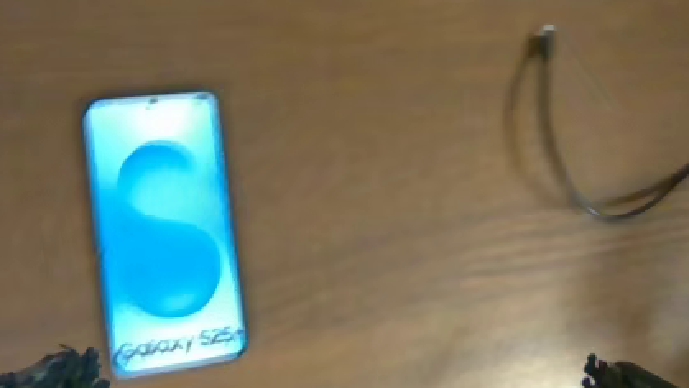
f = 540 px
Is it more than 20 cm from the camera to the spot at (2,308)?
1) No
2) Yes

2) Yes

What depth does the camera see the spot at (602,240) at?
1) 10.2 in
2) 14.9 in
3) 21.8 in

2) 14.9 in

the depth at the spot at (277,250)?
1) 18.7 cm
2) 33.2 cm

2) 33.2 cm

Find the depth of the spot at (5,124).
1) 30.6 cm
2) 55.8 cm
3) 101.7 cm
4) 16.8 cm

1) 30.6 cm

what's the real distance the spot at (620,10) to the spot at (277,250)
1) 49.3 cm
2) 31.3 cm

2) 31.3 cm

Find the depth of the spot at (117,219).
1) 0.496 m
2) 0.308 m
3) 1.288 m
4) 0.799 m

2) 0.308 m

